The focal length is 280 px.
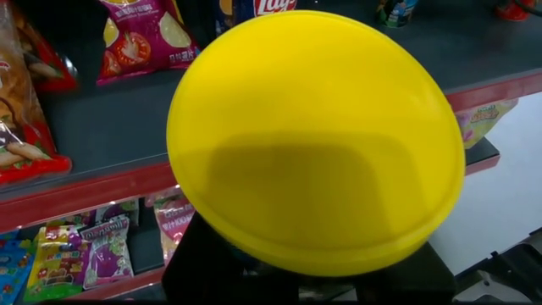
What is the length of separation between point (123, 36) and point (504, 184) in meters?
1.87

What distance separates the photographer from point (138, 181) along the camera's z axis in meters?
0.32

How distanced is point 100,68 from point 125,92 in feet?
0.26

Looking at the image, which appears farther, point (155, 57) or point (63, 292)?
point (63, 292)

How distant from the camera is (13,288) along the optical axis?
61.0cm

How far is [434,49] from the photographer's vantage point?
49.1 cm

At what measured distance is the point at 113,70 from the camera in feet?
1.30

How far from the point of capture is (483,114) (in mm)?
818

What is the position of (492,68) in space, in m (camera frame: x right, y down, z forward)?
(0.368, -0.147, 0.462)

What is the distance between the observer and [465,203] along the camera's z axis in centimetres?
141.9

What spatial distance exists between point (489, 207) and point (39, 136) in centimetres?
179.1

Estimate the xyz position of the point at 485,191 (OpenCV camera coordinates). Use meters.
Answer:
(1.136, 0.185, 1.471)

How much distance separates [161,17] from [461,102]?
1.512 ft

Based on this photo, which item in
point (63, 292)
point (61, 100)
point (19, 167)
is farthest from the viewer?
point (63, 292)

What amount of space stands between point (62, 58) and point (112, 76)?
76 millimetres

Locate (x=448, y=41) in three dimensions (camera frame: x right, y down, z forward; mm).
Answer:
(326, -212, 511)

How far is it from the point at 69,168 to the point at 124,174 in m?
0.06

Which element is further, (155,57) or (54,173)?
(155,57)

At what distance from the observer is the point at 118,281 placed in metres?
0.62

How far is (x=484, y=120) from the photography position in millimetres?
845

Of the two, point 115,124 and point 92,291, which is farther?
point 92,291

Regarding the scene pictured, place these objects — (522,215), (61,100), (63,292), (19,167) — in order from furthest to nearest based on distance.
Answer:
(522,215)
(63,292)
(61,100)
(19,167)

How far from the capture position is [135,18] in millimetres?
367
